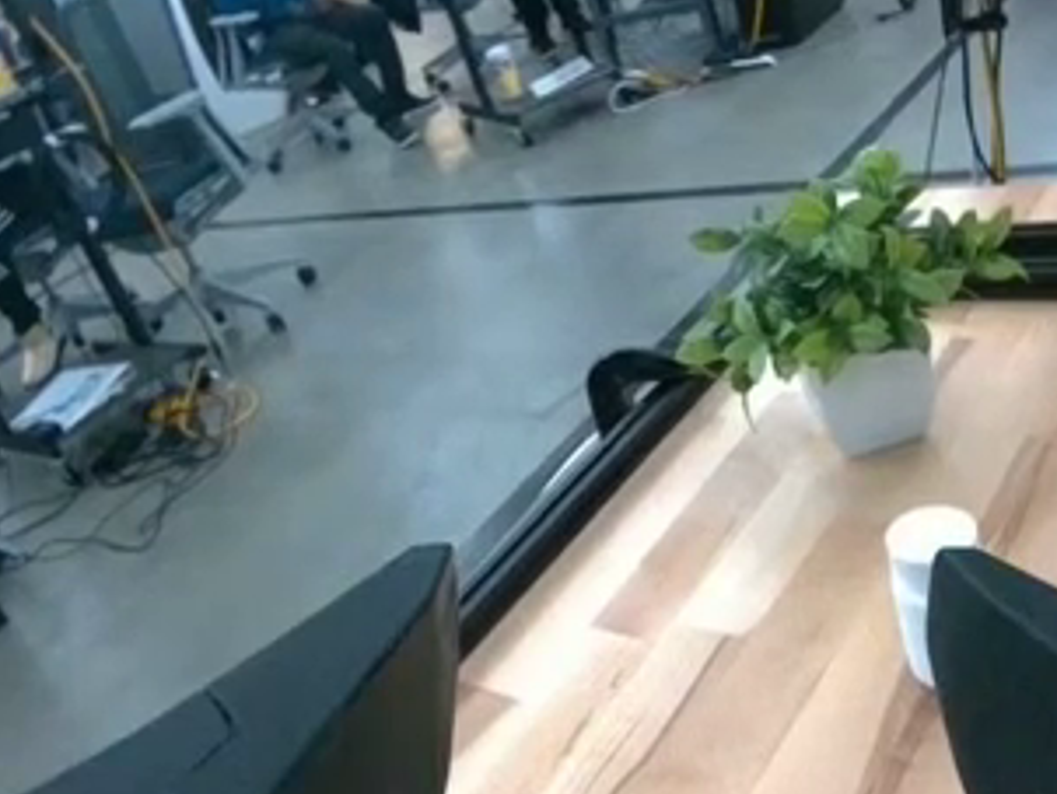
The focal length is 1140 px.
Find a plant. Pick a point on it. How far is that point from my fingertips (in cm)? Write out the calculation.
Where the fingertips would meet: pixel (699, 596), depth ≈ 11.0 cm
Plant: pixel (852, 267), depth ≈ 55.7 cm
Forward = object depth − fingertip depth = 55.7 − 11.0 = 44.7 cm
Right of the fingertips ≈ 11.6 cm
Down from the fingertips ≈ -8.4 cm
Total distance = √(forward² + right² + down²) = √(44.7² + 11.6² + (-8.4)²) = 46.9 cm
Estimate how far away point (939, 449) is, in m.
0.624
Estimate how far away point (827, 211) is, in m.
0.571
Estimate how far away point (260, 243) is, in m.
4.202
